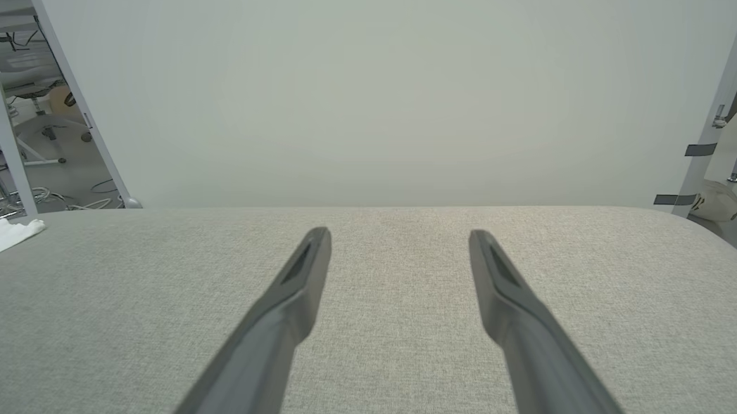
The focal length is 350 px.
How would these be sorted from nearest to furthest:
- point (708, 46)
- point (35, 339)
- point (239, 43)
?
point (35, 339), point (708, 46), point (239, 43)

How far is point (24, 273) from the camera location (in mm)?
402

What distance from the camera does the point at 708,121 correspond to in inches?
19.91

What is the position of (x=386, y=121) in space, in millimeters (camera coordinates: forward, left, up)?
(633, -33, 158)

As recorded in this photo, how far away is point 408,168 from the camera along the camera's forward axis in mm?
669

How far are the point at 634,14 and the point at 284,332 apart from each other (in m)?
0.64

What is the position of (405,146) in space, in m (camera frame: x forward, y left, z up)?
(0.648, -0.071, 0.114)

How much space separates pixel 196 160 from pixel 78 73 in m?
0.29

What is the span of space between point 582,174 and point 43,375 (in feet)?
2.44

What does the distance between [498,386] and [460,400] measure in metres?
0.03

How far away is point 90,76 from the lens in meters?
0.73

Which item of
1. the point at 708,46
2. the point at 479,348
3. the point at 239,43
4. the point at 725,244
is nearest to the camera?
the point at 479,348

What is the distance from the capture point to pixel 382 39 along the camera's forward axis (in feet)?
1.85

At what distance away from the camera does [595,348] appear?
247mm

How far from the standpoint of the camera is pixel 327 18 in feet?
1.86

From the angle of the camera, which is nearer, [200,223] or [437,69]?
[200,223]

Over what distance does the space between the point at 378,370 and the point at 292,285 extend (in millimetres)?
191

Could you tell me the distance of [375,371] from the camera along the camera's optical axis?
0.810 ft

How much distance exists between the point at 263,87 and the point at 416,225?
1.385 feet

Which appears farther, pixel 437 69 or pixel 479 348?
pixel 437 69

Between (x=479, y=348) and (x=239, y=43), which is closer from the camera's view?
(x=479, y=348)

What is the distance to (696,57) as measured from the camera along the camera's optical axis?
469 mm

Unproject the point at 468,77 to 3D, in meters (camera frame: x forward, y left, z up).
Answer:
(0.561, -0.166, 0.215)
